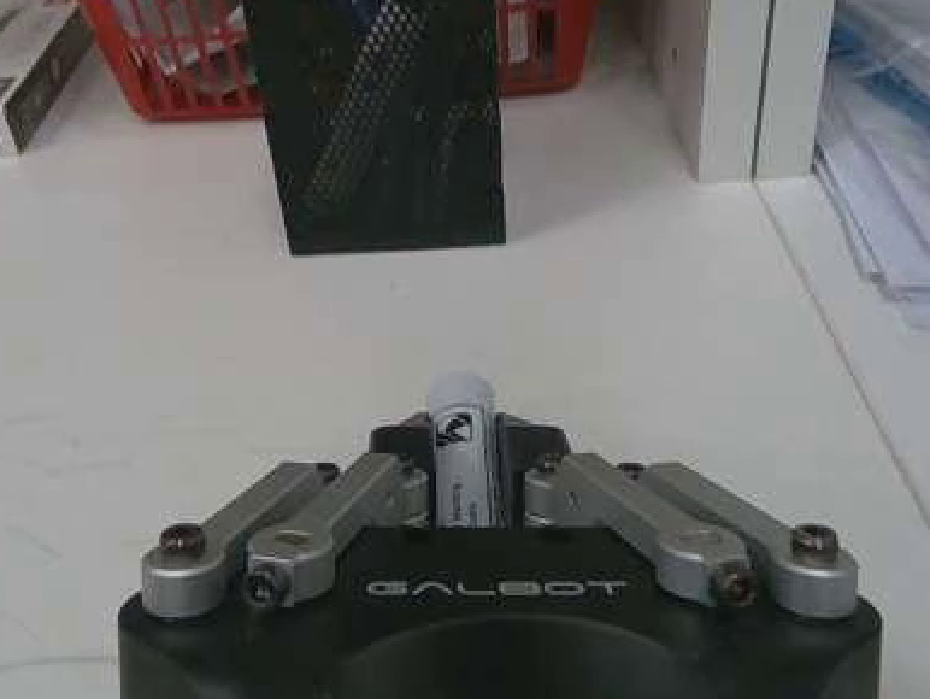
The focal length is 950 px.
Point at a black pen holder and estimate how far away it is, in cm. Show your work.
Position in the image: (367, 3)
Edges: (257, 63), (495, 48)
Apparent span = √((495 - 257)² + (63 - 48)²) = 238 px
Actual span ≈ 6.9 cm
Distance from the camera = focal length · actual span / apparent span = 950 · 6.9 / 238 = 27.5 cm
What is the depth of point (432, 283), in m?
0.292
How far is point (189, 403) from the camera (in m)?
0.256
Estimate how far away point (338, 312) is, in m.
0.285
